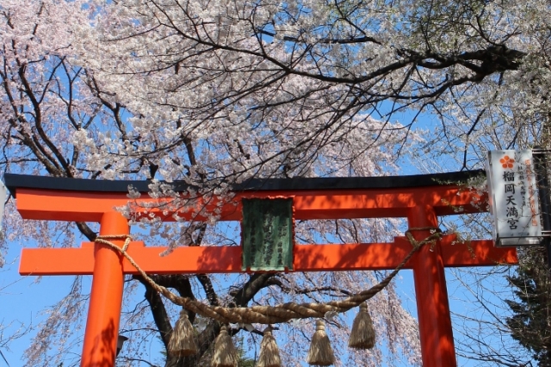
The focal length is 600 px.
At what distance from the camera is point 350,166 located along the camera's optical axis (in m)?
8.05

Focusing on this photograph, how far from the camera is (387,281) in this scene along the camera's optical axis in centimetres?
488

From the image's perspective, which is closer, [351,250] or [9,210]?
[351,250]

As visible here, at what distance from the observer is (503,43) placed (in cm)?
425

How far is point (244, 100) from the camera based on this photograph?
20.3 feet

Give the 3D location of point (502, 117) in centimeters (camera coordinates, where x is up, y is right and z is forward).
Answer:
(50, 171, 454)

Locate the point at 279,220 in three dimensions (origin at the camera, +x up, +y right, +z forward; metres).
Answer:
(-0.33, 0.03, 5.30)

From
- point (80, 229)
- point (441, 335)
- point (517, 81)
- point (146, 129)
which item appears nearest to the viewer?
point (517, 81)

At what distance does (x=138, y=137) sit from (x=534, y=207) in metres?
4.82

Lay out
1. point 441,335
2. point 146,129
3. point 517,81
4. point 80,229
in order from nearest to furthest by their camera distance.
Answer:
1. point 517,81
2. point 441,335
3. point 146,129
4. point 80,229

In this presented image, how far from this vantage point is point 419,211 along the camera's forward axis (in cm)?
524

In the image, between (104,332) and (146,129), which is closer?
(104,332)

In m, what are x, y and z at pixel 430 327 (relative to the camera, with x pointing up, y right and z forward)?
(-1.15, 1.23, 4.79)

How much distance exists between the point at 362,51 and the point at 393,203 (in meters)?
1.46

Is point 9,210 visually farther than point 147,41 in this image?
Yes

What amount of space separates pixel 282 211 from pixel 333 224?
316 centimetres

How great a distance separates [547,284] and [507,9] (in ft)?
6.25

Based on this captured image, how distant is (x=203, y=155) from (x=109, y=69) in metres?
2.24

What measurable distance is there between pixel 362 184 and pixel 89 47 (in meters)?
4.03

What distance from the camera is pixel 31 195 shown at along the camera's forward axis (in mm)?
5094

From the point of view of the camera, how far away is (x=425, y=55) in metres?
4.02

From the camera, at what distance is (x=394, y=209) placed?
5.34m

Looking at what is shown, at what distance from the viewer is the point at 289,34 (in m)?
4.39
